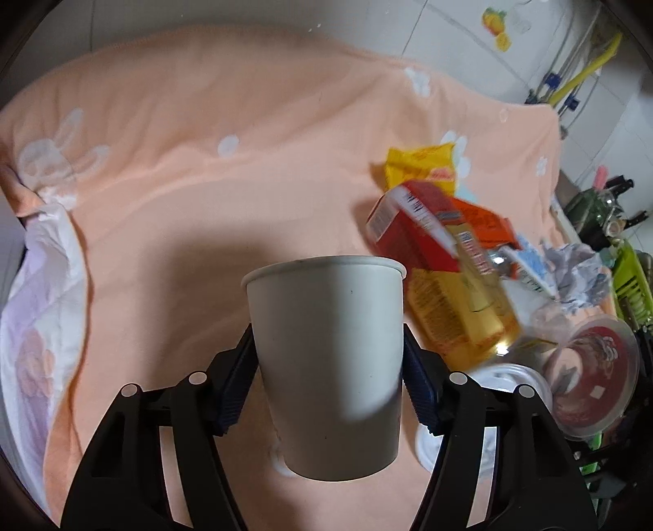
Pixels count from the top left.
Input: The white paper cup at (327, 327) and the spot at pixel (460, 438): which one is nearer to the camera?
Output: spot at pixel (460, 438)
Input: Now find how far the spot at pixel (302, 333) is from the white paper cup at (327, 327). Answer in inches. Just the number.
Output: 0.3
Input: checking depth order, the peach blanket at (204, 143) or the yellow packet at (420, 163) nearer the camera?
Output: peach blanket
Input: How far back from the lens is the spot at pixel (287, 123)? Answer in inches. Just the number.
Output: 8.2
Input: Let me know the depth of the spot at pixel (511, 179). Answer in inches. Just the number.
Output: 14.4
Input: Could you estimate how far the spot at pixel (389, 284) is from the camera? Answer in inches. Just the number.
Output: 3.7
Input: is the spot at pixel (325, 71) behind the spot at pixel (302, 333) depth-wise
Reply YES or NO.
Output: YES
